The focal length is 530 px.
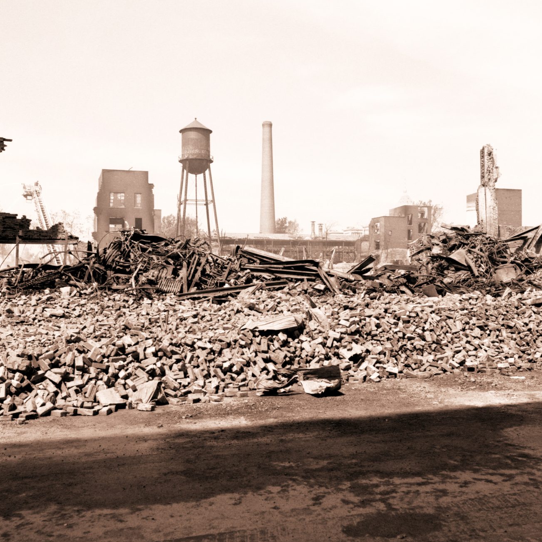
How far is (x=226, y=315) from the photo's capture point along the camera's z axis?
32.2 feet

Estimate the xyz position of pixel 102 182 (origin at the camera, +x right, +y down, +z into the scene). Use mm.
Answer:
(-14596, -7668, 45377)

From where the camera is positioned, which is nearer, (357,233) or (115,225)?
(115,225)

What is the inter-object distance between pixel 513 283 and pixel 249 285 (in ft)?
22.2

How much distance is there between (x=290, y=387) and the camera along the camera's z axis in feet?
25.0

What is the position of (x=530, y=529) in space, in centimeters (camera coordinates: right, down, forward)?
(170, 170, 356)

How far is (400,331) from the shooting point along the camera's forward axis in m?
9.42

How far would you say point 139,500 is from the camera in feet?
13.0

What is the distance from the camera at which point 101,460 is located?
4.83 metres

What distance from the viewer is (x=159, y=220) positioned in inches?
2610

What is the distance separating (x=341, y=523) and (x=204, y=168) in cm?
3468

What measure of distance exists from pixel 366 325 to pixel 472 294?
13.2 ft

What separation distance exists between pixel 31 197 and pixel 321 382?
40.3 meters

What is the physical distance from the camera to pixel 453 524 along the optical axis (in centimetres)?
360

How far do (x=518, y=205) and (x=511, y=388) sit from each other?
46.0 meters

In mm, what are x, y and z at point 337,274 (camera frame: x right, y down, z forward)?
(1551, 91, 12525)

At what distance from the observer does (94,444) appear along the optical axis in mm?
5317

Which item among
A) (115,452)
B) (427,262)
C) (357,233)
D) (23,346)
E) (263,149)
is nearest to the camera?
(115,452)

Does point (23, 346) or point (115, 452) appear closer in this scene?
point (115, 452)

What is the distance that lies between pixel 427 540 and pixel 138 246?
34.4ft

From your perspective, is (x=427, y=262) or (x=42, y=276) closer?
(x=42, y=276)

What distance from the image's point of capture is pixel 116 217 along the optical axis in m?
45.0

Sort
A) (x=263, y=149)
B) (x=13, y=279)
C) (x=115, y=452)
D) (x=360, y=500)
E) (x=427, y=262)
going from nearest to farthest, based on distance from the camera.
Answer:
(x=360, y=500) → (x=115, y=452) → (x=13, y=279) → (x=427, y=262) → (x=263, y=149)
